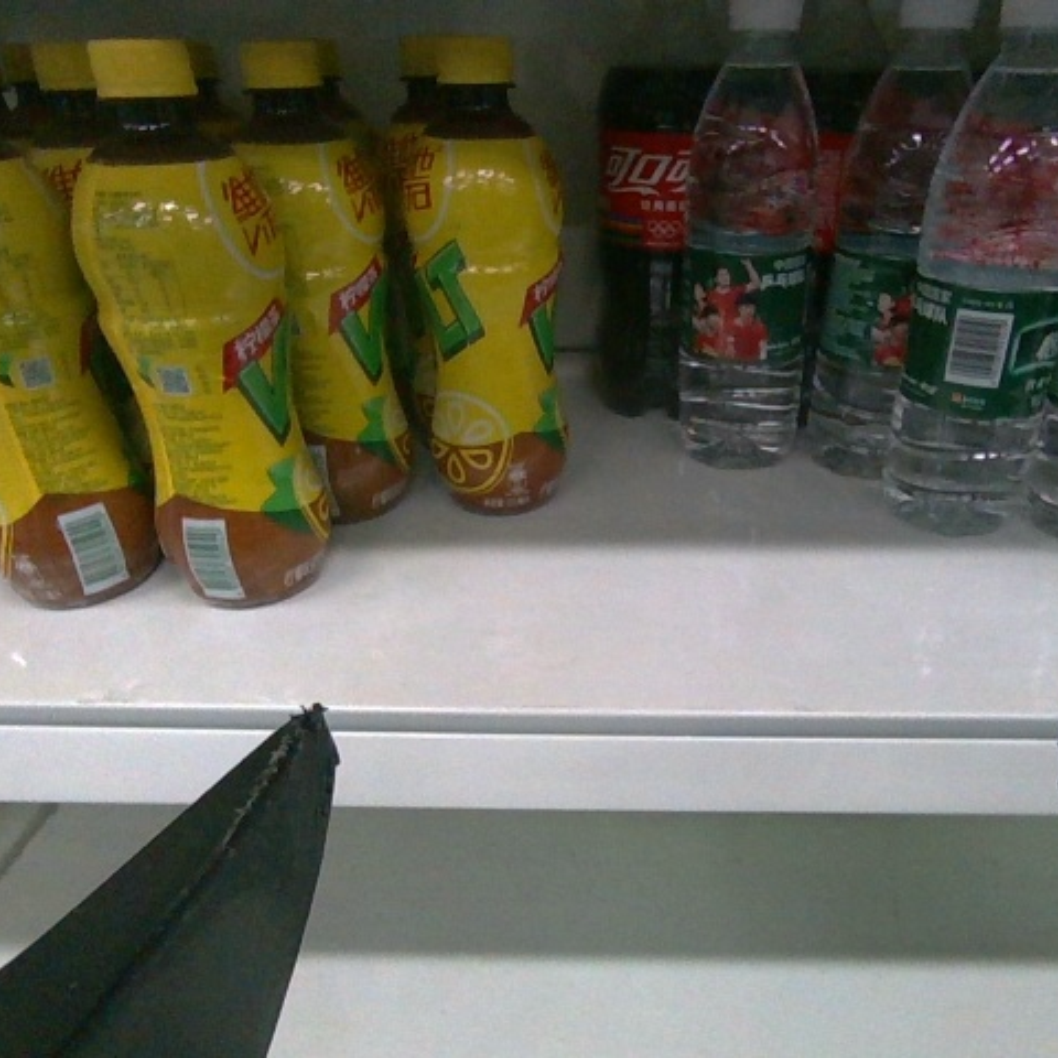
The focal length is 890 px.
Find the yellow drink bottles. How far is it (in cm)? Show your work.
Location: (221, 331)
Opposite edges: (112, 343), (286, 293)
Span in pixels = √((286 - 112)² + (343 - 293)²) = 181 px
True span ≈ 6.1 cm
Depth = focal length × true span / span in pixels = 890 × 6.1 / 181 = 30.0 cm
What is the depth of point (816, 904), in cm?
53.4
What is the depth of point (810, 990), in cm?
48.6
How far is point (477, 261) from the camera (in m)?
0.363
